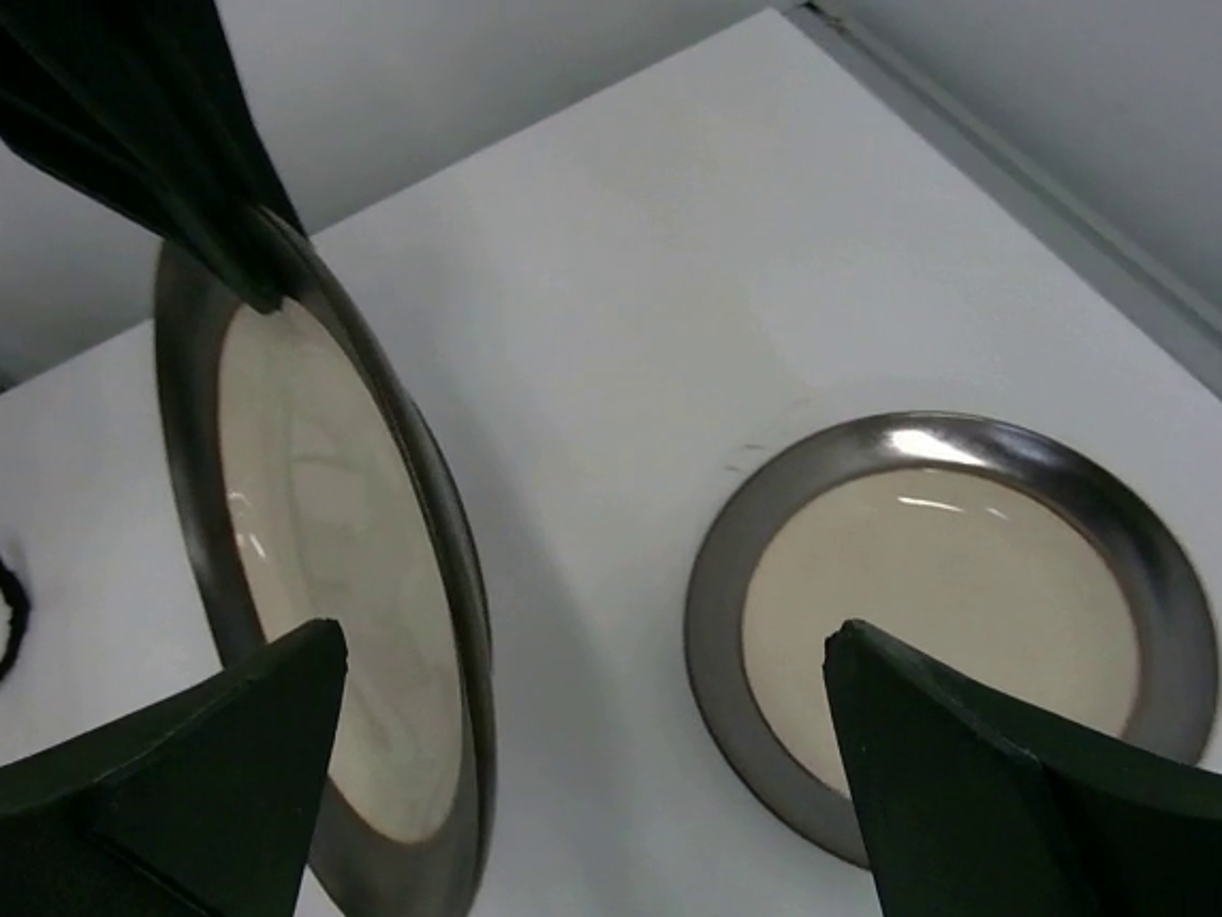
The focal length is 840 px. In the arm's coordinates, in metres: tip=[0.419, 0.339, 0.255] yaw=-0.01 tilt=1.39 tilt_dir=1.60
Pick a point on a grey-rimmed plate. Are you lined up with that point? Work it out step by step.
Grey-rimmed plate: pixel (1154, 573)
Where the gripper would land if lowered vertically: (722, 861)
Offset right in the picture ≈ 0.204 m
Offset up in the picture ≈ 0.108 m
Picture right, in the arm's axes = (cos(yaw), sin(yaw)) = (cos(-0.01), sin(-0.01)) = (1.000, -0.010)
Picture up, in the arm's axes = (-sin(yaw), cos(yaw)) = (0.010, 1.000)
Move = offset right × picture right + offset up × picture up = 0.204 × (1.000, -0.010) + 0.108 × (0.010, 1.000) = (0.205, 0.106) m
Goal = tip + move = (0.419, 0.339) + (0.205, 0.106) = (0.624, 0.445) m
Length of the move = √(0.205² + 0.106²) = 0.231 m
Lined up (within 0.02 m)? 0.231 ≥ 0.02, so no
